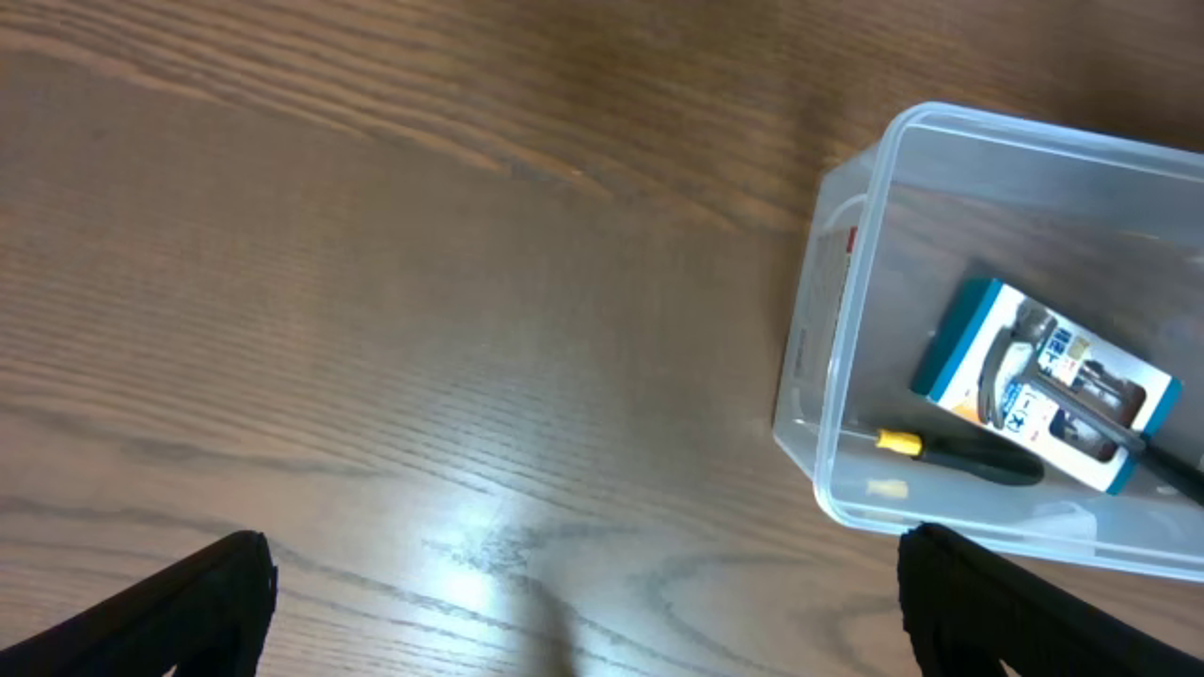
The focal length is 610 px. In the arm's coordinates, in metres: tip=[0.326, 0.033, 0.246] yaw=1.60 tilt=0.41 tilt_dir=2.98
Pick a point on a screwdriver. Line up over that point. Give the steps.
Screwdriver: at (998, 461)
Going straight down, the gripper lands at: (568, 372)
Offset right in the image ≈ 0.255 m
Offset up in the image ≈ -0.051 m
Image right, in the arm's axes = (cos(yaw), sin(yaw)) = (cos(1.60), sin(1.60)) = (-0.029, 1.000)
Image up, in the arm's axes = (-sin(yaw), cos(yaw)) = (-1.000, -0.029)
Move = offset right × image right + offset up × image up = 0.255 × (-0.029, 1.000) + (-0.051) × (-1.000, -0.029) = (0.044, 0.256) m
Target = tip + move = (0.326, 0.033) + (0.044, 0.256) = (0.370, 0.289) m
Distance to move = √(0.044² + 0.256²) = 0.260 m
Lined up before moving (within 0.02 m)? 0.260 ≥ 0.02, so no
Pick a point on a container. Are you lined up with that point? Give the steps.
Container: at (1050, 207)
Going straight down, the gripper lands at: (568, 372)
Offset right in the image ≈ 0.284 m
Offset up in the image ≈ 0.100 m
Image right, in the arm's axes = (cos(yaw), sin(yaw)) = (cos(1.60), sin(1.60)) = (-0.029, 1.000)
Image up, in the arm's axes = (-sin(yaw), cos(yaw)) = (-1.000, -0.029)
Move = offset right × image right + offset up × image up = 0.284 × (-0.029, 1.000) + 0.100 × (-1.000, -0.029) = (-0.108, 0.281) m
Target = tip + move = (0.326, 0.033) + (-0.108, 0.281) = (0.218, 0.314) m
Distance to move = √((-0.108)² + 0.281²) = 0.301 m
Lined up (within 0.02 m)? 0.301 ≥ 0.02, so no
